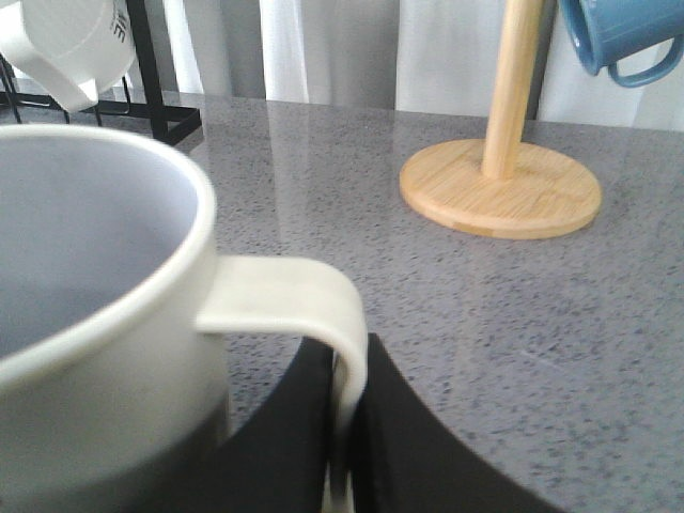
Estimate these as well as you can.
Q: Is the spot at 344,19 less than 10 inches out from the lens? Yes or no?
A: no
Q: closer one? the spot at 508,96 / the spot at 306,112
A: The nearer one is the spot at 508,96.
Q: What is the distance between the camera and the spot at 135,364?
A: It's about 2.8 inches away.
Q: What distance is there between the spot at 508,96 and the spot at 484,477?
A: About 11.8 inches apart.
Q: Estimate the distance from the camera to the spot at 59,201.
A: Estimated at 4.5 inches.
